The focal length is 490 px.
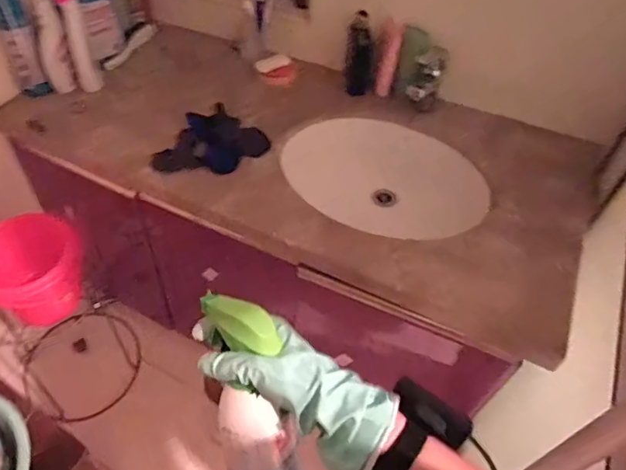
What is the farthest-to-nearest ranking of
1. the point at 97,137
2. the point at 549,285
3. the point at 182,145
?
the point at 97,137 → the point at 182,145 → the point at 549,285

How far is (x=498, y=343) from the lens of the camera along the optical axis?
34.58 inches

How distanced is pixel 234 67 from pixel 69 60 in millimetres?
404

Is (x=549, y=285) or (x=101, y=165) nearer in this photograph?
(x=549, y=285)

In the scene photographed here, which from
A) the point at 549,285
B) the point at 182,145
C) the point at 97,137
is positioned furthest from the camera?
the point at 97,137

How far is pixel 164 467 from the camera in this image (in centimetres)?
141.3

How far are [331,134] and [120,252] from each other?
30.40 inches

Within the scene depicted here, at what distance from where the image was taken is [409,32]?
1.081 metres

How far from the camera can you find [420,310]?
0.898 meters

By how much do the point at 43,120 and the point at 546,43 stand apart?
1.368m

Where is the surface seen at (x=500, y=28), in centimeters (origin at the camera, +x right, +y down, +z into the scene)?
(56.4, -63.3, 155.4)

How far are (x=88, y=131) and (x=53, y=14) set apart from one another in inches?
10.65

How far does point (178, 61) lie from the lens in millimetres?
1290

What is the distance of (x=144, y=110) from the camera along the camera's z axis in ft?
3.842

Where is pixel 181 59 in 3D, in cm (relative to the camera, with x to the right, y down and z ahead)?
(-36.2, -48.2, 129.5)

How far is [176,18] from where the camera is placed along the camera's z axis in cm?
146.0

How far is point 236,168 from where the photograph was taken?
999mm

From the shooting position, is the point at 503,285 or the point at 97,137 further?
the point at 97,137

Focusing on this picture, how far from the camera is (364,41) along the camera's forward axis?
3.774ft

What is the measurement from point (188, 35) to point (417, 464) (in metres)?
1.354

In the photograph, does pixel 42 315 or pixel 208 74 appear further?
pixel 208 74

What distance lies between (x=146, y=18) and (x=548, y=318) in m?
1.289

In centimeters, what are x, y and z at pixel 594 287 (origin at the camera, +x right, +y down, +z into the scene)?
(42.2, 7.8, 80.8)
